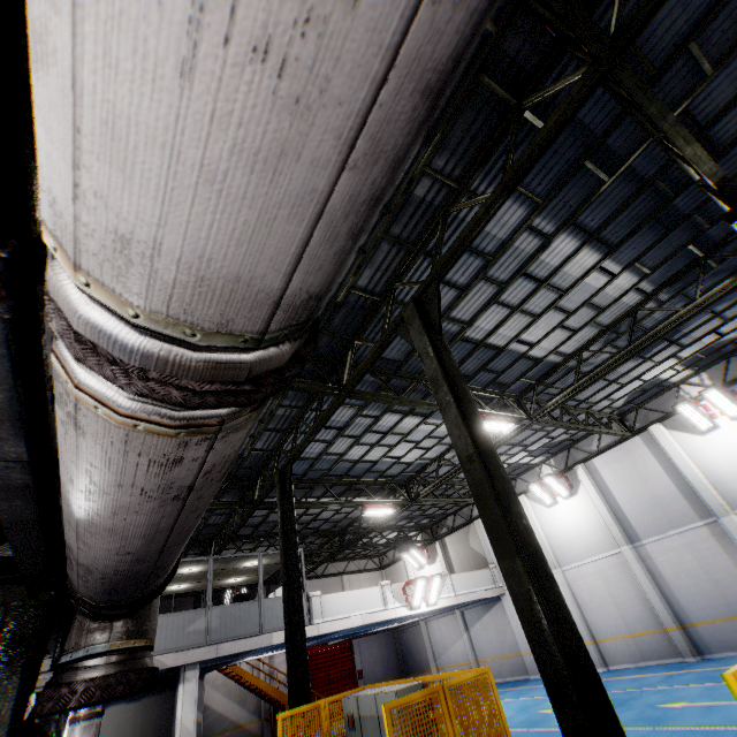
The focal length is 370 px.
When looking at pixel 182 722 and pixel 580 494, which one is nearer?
pixel 182 722

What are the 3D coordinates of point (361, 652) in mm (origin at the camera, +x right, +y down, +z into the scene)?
(-542, 20546, 26672)

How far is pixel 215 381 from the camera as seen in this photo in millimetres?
675

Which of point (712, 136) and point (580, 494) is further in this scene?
point (580, 494)

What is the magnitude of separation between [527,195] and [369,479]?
13810mm

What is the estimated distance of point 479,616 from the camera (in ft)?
74.3

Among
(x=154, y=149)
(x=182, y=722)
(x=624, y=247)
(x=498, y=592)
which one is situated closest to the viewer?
(x=154, y=149)

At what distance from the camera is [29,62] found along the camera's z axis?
0.62m

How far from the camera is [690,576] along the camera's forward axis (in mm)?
14602

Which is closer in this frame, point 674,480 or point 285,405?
point 285,405

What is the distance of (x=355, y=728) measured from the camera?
706 cm

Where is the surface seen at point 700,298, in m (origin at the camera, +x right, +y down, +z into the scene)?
(8.67, -1.82, 9.62)

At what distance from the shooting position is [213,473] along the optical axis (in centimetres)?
105

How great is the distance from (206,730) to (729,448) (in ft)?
95.9

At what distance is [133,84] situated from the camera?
14.0 inches

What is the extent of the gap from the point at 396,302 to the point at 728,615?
17.1m

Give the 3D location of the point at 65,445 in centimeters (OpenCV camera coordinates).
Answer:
(-75, 19, 92)

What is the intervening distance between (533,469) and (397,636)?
18133mm

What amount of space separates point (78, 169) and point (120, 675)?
257 cm

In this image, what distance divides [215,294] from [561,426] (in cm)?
1582

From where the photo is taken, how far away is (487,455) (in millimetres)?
5246

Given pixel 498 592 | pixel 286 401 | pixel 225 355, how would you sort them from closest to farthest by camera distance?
pixel 225 355 → pixel 286 401 → pixel 498 592

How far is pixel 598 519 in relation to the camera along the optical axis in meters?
17.7
